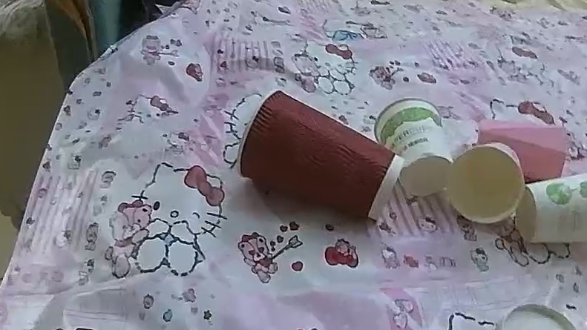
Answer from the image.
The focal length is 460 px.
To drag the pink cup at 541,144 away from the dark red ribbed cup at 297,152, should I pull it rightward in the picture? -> Yes
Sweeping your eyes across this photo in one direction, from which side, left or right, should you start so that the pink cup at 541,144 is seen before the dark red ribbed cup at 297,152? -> Right
